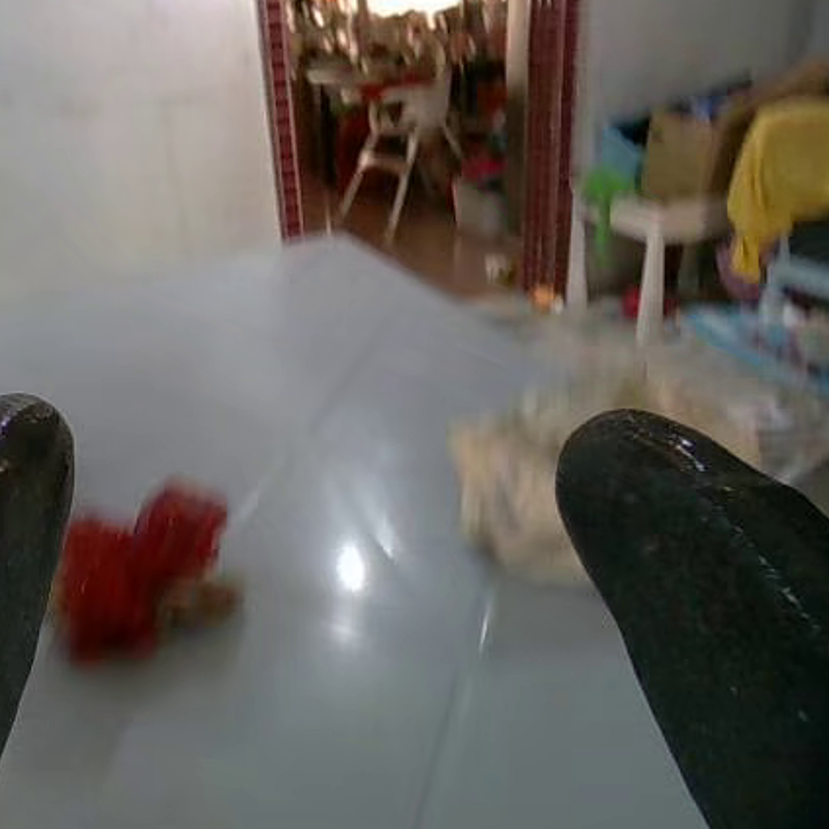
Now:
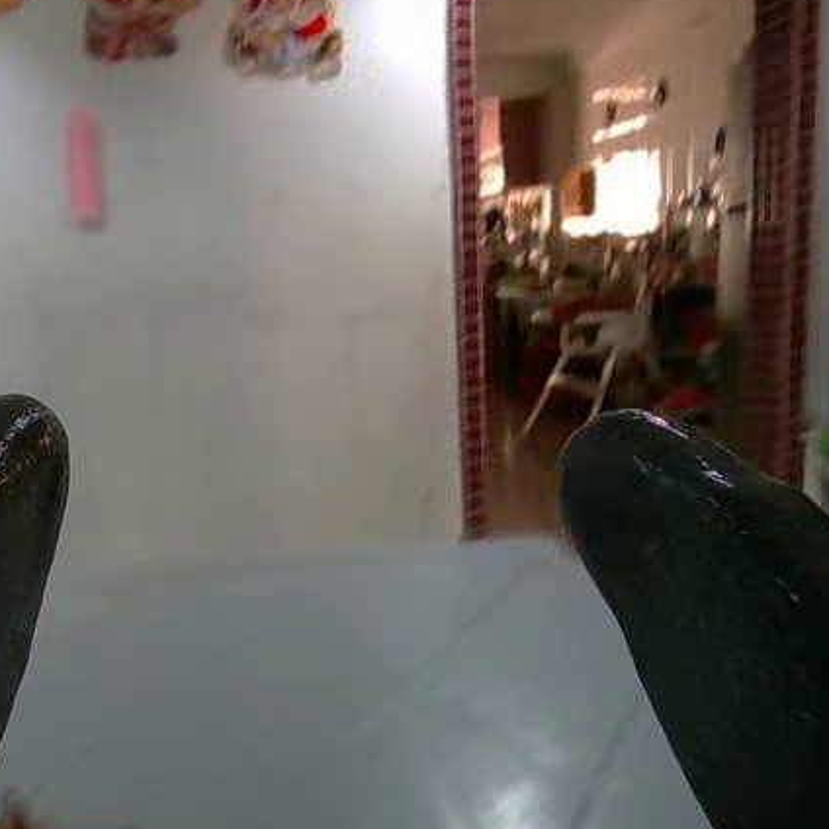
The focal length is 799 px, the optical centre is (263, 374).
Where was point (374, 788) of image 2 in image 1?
[187, 395]
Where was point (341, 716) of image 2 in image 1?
[161, 364]
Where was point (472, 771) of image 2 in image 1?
[259, 377]
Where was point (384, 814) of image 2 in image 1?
[194, 406]
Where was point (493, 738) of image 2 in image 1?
[276, 358]
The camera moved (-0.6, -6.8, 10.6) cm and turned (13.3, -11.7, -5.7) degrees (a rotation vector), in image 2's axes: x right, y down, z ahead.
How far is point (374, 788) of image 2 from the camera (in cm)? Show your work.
In image 1: (187, 395)
Lens distortion: small
Without the rotation = (187, 395) rotated by (-13.3, 11.7, 5.7) degrees = (340, 586)
Disparity in y = 586 - 788 = -202 px
Pixels from centre = 586 - 374 = 212 px
Depth = (focal length * move down - pixels from centre * move ahead) / disparity = (799 * (-6.8) - 212 * 10.6) / (-202) = (-5433.2 - 2247.2) / (-202) = -7680.4 / (-202) = 38.0 cm
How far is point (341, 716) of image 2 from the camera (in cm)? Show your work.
In image 1: (161, 364)
Lens distortion: small
Without the rotation = (161, 364) rotated by (-13.3, 11.7, 5.7) degrees = (317, 550)
Disparity in y = 550 - 716 = -166 px
Pixels from centre = 550 - 374 = 176 px
Depth = (focal length * move down - pixels from centre * move ahead) / disparity = (799 * (-6.8) - 176 * 10.6) / (-166) = (-5433.2 - 1865.6) / (-166) = -7298.8 / (-166) = 44.0 cm
